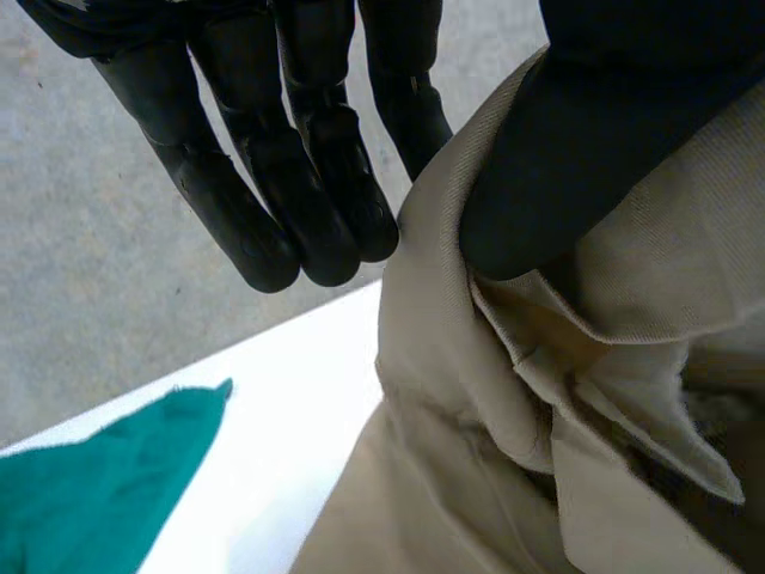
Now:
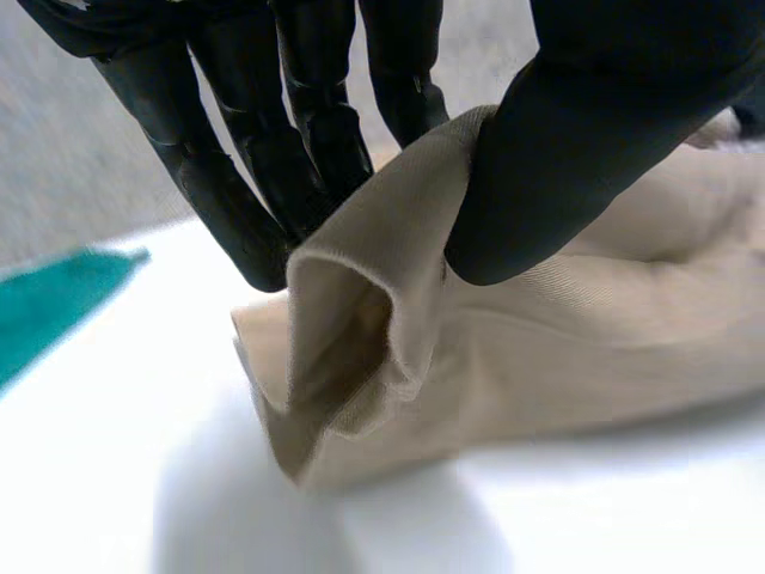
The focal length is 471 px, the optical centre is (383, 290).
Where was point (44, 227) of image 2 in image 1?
[134, 361]
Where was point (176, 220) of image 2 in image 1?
[248, 336]
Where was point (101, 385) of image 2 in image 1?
[222, 557]
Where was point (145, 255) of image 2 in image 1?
[231, 389]
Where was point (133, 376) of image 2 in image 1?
[250, 543]
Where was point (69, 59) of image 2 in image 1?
[150, 210]
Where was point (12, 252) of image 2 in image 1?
[107, 388]
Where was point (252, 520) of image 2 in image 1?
out of view
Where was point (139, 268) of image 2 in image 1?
[229, 405]
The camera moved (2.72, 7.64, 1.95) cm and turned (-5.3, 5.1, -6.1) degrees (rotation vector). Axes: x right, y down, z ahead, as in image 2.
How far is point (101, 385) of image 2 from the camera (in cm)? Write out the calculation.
Match in image 1: (222, 557)
Lens distortion: small
Without the rotation = (222, 557) rotated by (5.3, -5.1, 6.1) degrees = (157, 490)
Shift in y = 490 - 385 = 105 px
Pixels from centre = 490 - 290 = 200 px
Depth = (focal length * move down - pixels from centre * move ahead) / shift = (471 * 7.64 - 200 * 1.95) / 105 = (3598.44 - 390) / 105 = 3208.44 / 105 = 30.6 cm
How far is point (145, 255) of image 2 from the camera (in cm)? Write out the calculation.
Match in image 1: (231, 389)
Lens distortion: small
Without the rotation = (231, 389) rotated by (5.3, -5.1, 6.1) degrees = (178, 328)
Shift in y = 328 - 255 = 73 px
Pixels from centre = 328 - 290 = 38 px
Depth = (focal length * move down - pixels from centre * move ahead) / shift = (471 * 7.64 - 38 * 1.95) / 73 = (3598.44 - 74.1) / 73 = 3524.34 / 73 = 48.3 cm
